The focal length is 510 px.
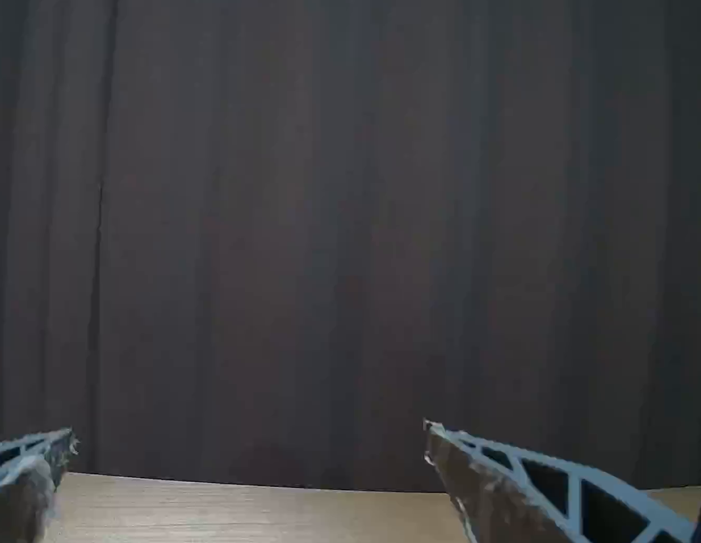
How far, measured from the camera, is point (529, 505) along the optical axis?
0.08 metres

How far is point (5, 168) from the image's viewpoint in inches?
29.62

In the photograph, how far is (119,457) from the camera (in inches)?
32.45

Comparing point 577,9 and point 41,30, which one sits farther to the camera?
point 577,9

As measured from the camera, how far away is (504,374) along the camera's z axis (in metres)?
0.95

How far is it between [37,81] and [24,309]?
0.39 meters

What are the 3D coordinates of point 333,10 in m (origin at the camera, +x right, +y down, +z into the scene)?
(-0.022, -0.446, 0.866)

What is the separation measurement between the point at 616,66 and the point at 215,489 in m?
1.00

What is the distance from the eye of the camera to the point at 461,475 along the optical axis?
98 millimetres

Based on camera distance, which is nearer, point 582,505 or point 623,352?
point 582,505

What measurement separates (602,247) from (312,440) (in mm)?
631

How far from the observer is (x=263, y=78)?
85.1 cm

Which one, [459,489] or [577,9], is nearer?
[459,489]

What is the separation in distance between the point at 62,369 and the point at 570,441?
3.085 feet

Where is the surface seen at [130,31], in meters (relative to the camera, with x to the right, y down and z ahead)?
(-0.359, -0.409, 0.800)

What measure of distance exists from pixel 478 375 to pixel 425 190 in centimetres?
34.4

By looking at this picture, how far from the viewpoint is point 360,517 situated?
0.35 m

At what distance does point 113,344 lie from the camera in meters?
0.81

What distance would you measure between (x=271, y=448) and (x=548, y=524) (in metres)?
0.87

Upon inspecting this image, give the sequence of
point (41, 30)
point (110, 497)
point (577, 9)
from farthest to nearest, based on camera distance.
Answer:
point (577, 9), point (41, 30), point (110, 497)

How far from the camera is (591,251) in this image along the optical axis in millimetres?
961

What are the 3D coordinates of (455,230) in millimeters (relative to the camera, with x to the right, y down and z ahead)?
(185, -72, 918)

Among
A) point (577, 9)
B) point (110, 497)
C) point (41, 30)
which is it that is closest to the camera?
point (110, 497)
